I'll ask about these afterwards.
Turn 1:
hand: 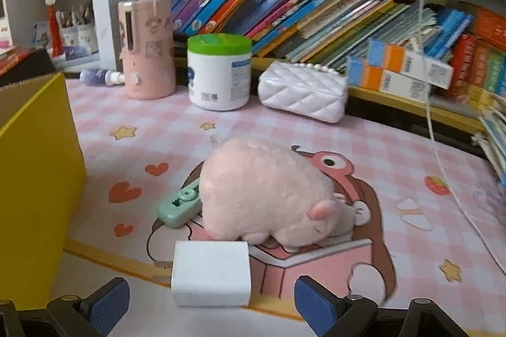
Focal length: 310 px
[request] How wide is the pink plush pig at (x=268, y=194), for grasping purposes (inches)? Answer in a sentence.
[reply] Edge to edge, the pink plush pig at (x=268, y=194) spans 2.8 inches.
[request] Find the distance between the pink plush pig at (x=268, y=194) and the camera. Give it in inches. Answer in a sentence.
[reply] Relative to the camera, the pink plush pig at (x=268, y=194) sits at a depth of 8.3 inches.
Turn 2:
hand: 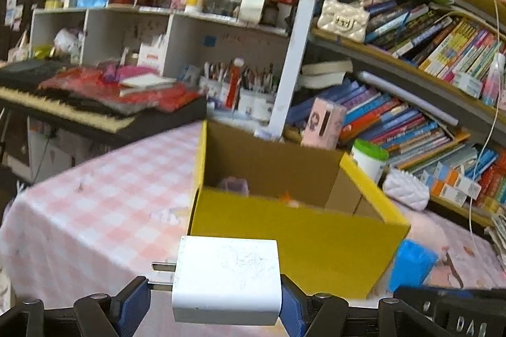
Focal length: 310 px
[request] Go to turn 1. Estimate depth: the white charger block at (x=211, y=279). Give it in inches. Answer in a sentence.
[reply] The estimated depth of the white charger block at (x=211, y=279) from the camera is 7.7 inches.
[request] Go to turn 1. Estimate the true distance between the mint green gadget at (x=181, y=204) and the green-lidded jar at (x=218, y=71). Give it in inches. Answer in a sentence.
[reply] The green-lidded jar at (x=218, y=71) lies at a distance from the mint green gadget at (x=181, y=204) of about 8.8 inches.
